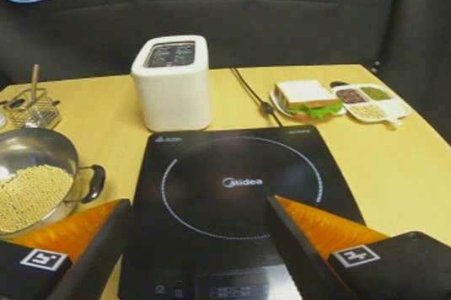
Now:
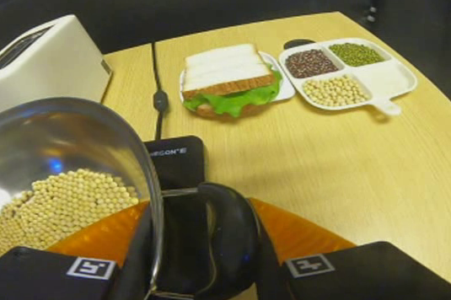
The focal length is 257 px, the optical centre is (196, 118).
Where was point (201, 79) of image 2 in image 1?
[297, 97]
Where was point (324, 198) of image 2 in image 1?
[371, 155]
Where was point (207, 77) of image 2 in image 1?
[301, 96]
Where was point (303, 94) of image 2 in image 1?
[351, 112]
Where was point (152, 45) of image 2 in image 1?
[231, 70]
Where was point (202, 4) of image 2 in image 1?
[265, 45]
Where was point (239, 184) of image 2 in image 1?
[333, 149]
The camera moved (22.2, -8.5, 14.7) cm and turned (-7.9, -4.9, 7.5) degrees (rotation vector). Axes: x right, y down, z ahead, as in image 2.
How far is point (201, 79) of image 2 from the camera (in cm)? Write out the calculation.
Same point in image 1: (297, 97)
Lens distortion: too large to triangulate
Estimated depth ≈ 26.5 cm
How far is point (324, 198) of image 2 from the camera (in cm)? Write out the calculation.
Same point in image 1: (371, 155)
Lens distortion: too large to triangulate
Estimated depth ≈ 17.1 cm
